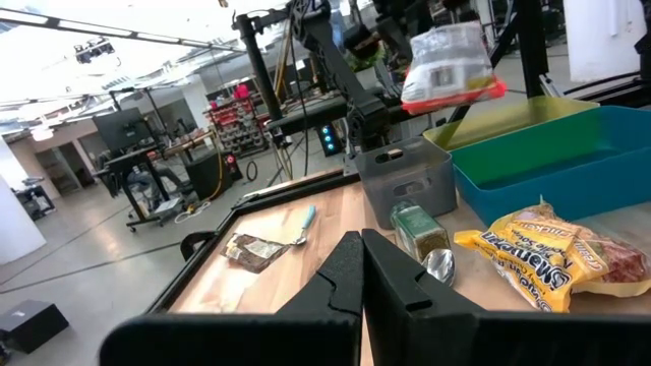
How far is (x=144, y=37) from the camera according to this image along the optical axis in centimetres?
442.2

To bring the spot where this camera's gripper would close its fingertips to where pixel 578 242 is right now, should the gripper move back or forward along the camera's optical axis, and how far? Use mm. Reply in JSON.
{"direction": "forward", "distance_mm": 164}

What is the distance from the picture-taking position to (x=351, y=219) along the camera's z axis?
23.15 inches

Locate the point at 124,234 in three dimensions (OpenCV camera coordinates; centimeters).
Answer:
(-263.9, 62.4, 423.2)

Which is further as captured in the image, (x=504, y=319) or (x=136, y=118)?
(x=136, y=118)

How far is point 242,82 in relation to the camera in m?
5.03

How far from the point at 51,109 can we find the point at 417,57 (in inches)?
238.62

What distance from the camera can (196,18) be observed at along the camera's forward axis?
463.3 cm

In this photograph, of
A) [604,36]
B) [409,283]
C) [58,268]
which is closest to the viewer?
[409,283]

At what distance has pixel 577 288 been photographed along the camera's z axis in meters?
0.25

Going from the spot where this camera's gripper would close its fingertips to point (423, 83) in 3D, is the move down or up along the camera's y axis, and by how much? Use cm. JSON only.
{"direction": "up", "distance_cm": 15.0}

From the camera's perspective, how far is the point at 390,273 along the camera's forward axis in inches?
2.90

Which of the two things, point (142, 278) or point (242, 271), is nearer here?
point (242, 271)

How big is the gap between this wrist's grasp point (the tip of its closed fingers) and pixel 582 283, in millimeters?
242

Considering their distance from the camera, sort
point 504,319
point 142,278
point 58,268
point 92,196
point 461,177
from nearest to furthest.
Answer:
point 504,319 → point 461,177 → point 142,278 → point 58,268 → point 92,196

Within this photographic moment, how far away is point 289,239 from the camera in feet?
1.95

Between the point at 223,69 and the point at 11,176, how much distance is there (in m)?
3.45

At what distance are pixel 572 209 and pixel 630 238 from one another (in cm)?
5.5

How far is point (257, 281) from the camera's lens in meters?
0.49

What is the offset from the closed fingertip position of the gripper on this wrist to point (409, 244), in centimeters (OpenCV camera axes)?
(8.9, 5.2, 29.2)

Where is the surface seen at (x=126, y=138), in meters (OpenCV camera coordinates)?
(-2.213, -0.520, 3.585)

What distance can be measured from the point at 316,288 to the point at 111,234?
5.29 meters

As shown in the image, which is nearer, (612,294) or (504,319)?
(504,319)

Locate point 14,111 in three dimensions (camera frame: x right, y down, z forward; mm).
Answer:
(-4438, -1060, 4616)

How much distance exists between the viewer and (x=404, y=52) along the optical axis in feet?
1.62

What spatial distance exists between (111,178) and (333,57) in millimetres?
4032

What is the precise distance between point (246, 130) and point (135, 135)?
73.81 inches
